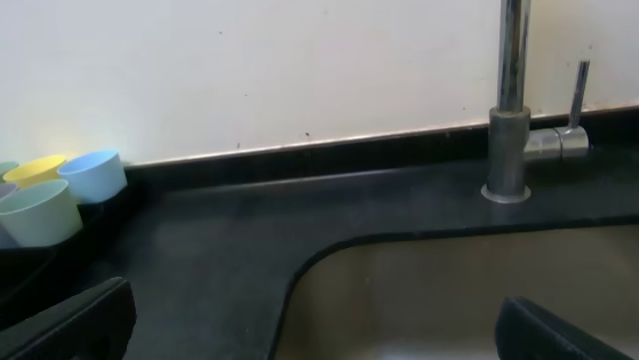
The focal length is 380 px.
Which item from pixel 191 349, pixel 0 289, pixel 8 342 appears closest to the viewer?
pixel 8 342

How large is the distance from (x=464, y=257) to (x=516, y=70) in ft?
0.61

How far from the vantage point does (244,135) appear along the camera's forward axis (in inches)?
20.32

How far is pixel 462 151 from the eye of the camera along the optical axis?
47.9cm

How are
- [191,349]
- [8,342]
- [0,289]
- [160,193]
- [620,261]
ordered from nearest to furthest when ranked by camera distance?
[8,342], [191,349], [620,261], [0,289], [160,193]

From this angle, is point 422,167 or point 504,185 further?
point 422,167

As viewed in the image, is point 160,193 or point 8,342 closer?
point 8,342

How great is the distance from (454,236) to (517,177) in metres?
0.09

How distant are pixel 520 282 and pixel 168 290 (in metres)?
0.35

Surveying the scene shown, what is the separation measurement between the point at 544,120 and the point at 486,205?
0.511 feet

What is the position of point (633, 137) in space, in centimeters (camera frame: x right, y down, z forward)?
(37.9, -5.1, 45.2)

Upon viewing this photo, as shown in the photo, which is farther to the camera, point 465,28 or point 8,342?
point 465,28

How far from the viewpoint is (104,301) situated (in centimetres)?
8.6

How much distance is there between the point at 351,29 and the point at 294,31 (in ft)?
0.23

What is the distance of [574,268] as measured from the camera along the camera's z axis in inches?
14.41

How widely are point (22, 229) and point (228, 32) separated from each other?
31.8cm

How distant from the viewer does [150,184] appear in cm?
55.5

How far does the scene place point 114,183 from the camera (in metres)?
0.50

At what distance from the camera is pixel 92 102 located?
0.52m

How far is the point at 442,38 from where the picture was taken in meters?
0.43

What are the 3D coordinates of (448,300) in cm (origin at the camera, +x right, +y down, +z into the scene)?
(13.6, 12.6, 39.6)

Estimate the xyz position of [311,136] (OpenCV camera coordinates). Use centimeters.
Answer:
(-1.1, -5.9, 50.7)

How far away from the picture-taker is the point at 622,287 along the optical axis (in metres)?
0.37
